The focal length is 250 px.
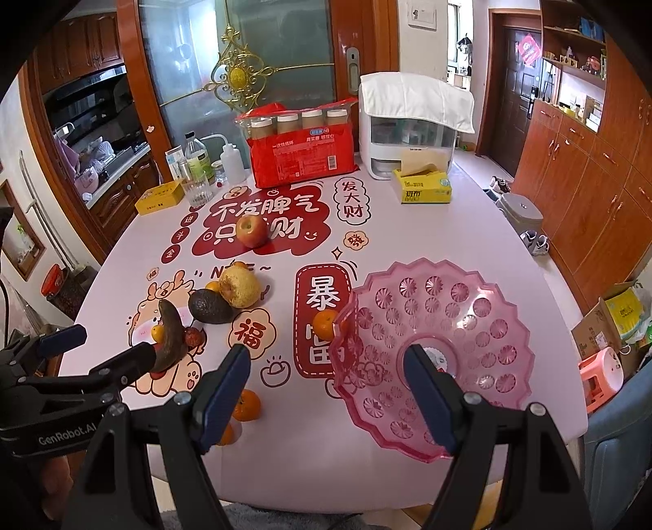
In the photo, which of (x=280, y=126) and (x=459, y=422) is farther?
(x=280, y=126)

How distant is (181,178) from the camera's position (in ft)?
2.378

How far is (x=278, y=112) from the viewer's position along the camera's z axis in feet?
1.722

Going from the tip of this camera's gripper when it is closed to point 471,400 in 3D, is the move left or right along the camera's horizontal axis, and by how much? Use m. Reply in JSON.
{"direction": "right", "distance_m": 0.053}

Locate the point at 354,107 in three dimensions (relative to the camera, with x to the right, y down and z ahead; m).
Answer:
(0.078, -0.481, 0.570)

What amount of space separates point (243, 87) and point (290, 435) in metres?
0.867

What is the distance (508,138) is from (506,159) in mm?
269

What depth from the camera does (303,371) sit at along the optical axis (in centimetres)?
33.1

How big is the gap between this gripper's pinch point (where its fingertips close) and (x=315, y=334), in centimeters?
24.2

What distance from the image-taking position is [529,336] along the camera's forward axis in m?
0.250

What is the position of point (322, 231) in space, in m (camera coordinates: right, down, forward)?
(-0.009, -0.102, 0.512)

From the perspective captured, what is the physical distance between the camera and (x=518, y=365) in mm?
241

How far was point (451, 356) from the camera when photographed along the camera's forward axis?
317mm

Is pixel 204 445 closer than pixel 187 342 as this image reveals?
Yes

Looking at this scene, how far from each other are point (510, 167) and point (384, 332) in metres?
3.081

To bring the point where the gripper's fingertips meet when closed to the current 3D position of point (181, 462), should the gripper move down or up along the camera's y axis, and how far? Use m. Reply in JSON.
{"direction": "down", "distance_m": 0.017}

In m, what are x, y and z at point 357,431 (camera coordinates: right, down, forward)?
(0.039, 0.190, 0.272)

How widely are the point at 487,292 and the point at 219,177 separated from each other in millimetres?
790

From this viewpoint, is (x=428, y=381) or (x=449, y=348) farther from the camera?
(x=449, y=348)

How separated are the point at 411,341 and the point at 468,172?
2.585 meters

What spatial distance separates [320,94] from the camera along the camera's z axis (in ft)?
2.011

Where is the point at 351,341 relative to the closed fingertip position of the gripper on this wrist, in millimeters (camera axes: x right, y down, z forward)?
(29, 38, 171)

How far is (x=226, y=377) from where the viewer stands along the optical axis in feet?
0.303

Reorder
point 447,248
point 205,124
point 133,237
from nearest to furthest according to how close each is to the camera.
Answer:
point 447,248, point 133,237, point 205,124

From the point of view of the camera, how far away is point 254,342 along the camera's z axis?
36.3 centimetres

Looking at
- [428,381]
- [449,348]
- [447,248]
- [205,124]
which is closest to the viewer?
[428,381]

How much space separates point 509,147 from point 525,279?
286.6 centimetres
